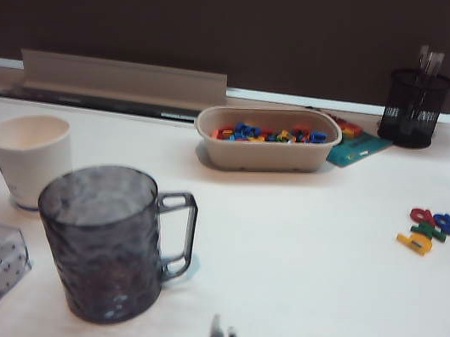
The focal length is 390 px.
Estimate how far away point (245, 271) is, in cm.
34.8
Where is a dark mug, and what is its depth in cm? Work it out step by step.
Pixel: (100, 211)
Endpoints: (104, 166), (148, 307)
Span in pixels = sqrt((148 - 104)**2 + (307 - 166)**2) = 148 px
True span ~ 11.3 cm
Depth = focal length * true span / span in pixels = 390 * 11.3 / 148 = 29.8 cm
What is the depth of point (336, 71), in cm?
65.8
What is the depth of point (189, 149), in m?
0.534
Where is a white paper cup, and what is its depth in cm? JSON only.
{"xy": [23, 168], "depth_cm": 34.7}
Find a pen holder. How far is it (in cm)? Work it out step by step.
Pixel: (414, 99)
Endpoints: (406, 146), (422, 78)
Span in pixels = sqrt((422 - 406)**2 + (146 - 78)**2) = 70 px
True span ~ 10.8 cm
Depth = focal length * true span / span in pixels = 390 * 10.8 / 70 = 60.2 cm
